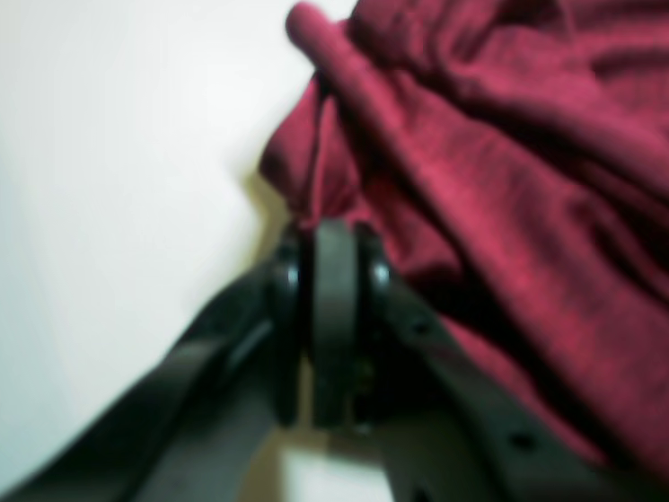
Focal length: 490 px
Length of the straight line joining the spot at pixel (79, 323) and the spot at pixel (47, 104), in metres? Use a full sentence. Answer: Taking depth into account, the spot at pixel (79, 323) and the spot at pixel (47, 104) are 0.086 metres apart.
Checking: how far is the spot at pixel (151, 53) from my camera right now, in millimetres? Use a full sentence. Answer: The camera sees the spot at pixel (151, 53) at a depth of 185 millimetres.
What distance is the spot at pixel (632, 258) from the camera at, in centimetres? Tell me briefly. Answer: The depth of the spot at pixel (632, 258) is 14.4 centimetres.
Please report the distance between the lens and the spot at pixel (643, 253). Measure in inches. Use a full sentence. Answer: The range from the camera to the spot at pixel (643, 253) is 5.7 inches.
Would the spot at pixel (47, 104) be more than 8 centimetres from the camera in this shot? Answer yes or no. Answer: Yes
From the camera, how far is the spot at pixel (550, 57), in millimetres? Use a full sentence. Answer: From the viewpoint of this photo, the spot at pixel (550, 57) is 161 millimetres away.
